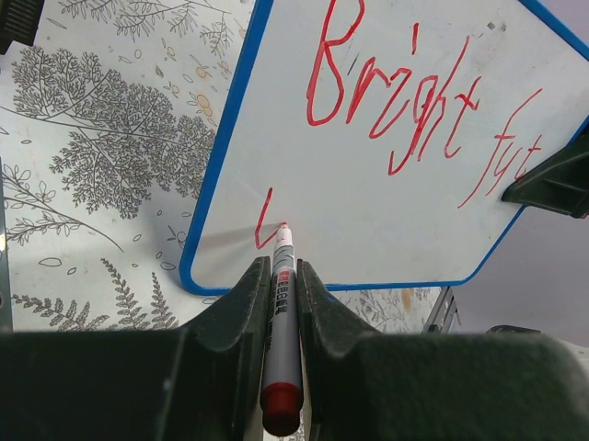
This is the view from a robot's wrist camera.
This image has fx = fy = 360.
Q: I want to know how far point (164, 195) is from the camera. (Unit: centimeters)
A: 20.9 centimeters.
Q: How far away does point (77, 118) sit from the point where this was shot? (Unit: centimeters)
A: 17.5 centimeters.
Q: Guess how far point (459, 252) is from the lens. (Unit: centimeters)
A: 32.4 centimeters.
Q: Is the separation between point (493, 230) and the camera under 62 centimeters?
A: Yes.
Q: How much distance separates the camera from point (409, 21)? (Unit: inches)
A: 6.8 inches.
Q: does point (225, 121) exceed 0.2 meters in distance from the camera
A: No.
